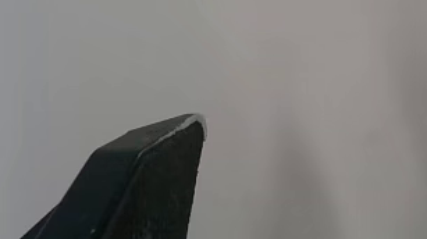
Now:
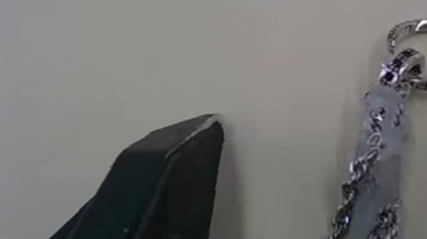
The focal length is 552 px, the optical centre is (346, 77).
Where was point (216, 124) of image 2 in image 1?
on the gripper
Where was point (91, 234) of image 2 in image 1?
on the gripper
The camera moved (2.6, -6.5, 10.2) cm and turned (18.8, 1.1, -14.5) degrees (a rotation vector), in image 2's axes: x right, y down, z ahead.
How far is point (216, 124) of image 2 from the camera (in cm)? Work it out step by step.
In image 1: it moves with the camera, so can't triangulate
Depth ≈ 10.3 cm
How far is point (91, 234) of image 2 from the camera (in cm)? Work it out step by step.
In image 1: it moves with the camera, so can't triangulate
Depth ≈ 6.1 cm
